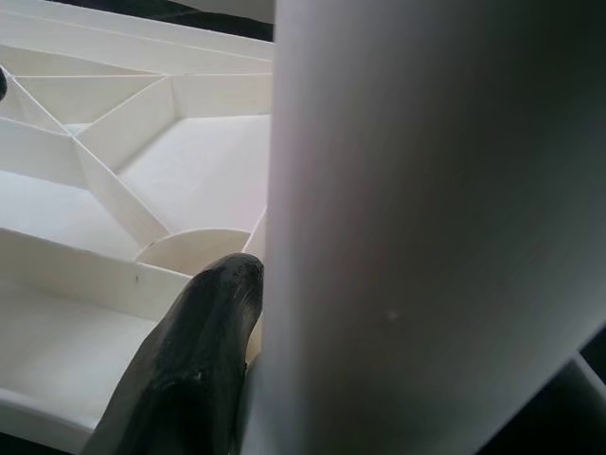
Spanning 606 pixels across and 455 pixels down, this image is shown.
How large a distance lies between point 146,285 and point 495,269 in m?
0.12

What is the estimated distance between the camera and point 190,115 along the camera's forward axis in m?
0.29

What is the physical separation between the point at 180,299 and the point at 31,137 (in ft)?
0.57

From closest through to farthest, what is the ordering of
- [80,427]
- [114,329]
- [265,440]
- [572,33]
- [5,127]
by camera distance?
[572,33], [265,440], [80,427], [114,329], [5,127]

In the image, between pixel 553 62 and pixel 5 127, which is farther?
pixel 5 127

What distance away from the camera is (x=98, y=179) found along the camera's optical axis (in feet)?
0.63

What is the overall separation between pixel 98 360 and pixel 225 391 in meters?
0.09

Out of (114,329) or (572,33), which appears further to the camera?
(114,329)

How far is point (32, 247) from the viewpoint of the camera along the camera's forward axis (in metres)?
0.14

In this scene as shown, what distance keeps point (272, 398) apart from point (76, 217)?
0.533 feet

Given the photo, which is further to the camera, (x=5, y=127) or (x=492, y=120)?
(x=5, y=127)

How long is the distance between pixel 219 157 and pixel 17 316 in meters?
0.14

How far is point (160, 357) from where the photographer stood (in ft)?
0.19

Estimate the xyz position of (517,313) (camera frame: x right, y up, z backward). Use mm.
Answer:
(32, -14, -57)

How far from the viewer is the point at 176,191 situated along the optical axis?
213 mm

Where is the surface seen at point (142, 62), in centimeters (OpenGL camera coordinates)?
(-13.3, 13.4, -31.6)

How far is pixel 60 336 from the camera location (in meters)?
0.14

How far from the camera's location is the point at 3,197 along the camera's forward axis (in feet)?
0.61

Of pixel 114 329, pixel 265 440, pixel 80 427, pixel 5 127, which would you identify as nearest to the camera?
pixel 265 440

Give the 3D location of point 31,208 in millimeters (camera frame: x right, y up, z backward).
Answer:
(-131, 7, -184)

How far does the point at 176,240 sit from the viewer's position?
162 mm

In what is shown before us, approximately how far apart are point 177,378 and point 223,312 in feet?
0.05

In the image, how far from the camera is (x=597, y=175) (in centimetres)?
4.7
